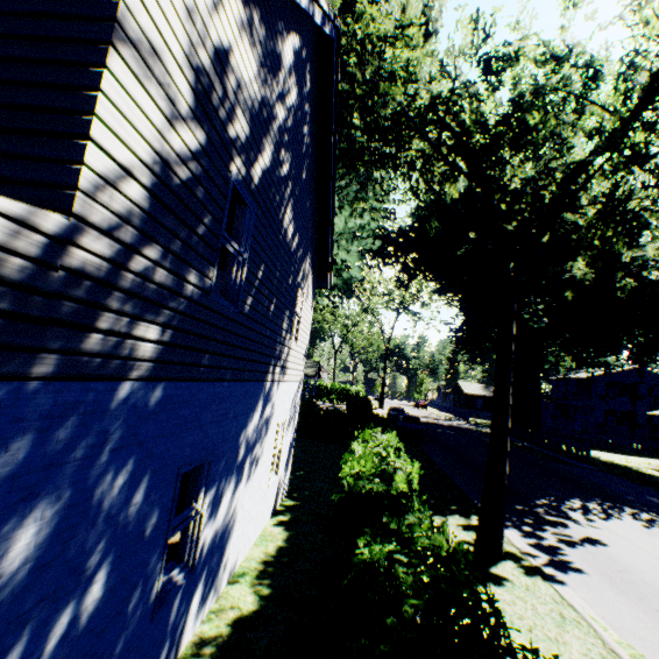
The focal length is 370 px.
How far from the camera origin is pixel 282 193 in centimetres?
696

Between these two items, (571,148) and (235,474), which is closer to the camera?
(235,474)

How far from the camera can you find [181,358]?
387 cm

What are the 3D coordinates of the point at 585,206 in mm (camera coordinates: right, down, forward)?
(5588, -2681, 8099)

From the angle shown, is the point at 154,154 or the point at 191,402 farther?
the point at 191,402

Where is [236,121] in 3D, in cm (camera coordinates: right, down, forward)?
(-112, -250, 455)

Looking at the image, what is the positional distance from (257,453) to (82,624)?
4.70 m

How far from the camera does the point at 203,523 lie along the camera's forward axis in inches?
196

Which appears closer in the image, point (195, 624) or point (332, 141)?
point (195, 624)

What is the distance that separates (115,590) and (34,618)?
3.07 feet

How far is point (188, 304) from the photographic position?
12.7 feet

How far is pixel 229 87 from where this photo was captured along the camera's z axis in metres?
4.25

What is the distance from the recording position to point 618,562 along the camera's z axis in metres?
9.52

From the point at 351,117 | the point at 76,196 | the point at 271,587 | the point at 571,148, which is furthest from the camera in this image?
the point at 351,117

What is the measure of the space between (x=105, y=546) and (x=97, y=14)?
385 cm

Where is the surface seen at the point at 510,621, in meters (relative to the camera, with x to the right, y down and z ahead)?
(3.07, 4.95, 6.20)

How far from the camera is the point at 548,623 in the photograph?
627 centimetres

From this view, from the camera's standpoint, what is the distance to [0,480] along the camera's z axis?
2033 mm

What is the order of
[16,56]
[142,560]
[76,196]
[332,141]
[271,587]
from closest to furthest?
[76,196], [16,56], [142,560], [271,587], [332,141]

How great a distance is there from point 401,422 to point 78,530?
28.0 m

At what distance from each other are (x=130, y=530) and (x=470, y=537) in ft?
30.2

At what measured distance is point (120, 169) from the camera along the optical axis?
2669 millimetres

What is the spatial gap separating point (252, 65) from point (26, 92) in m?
3.14
